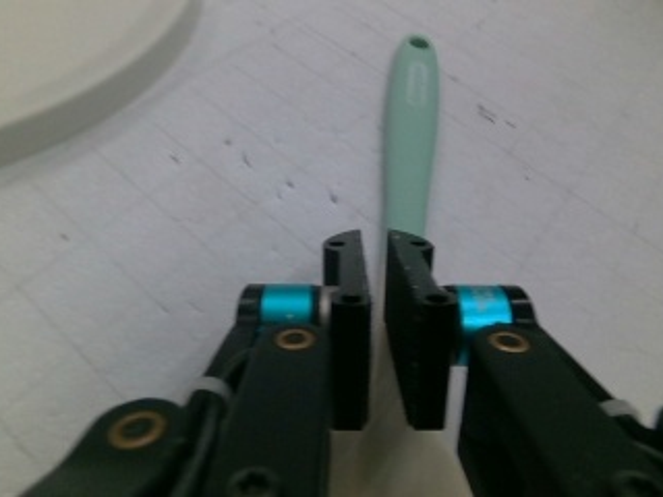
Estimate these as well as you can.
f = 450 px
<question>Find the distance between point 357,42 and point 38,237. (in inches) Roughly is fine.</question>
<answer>Around 5 in</answer>
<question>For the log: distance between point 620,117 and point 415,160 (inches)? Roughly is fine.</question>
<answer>Around 4 in</answer>
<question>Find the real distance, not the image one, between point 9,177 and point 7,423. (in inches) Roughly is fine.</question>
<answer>Around 3 in</answer>
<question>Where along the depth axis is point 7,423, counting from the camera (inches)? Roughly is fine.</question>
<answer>Around 4 in</answer>
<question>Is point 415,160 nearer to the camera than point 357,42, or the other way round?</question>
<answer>Point 415,160</answer>
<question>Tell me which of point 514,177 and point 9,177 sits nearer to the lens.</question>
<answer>Point 9,177</answer>
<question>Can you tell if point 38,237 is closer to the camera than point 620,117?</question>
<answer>Yes</answer>
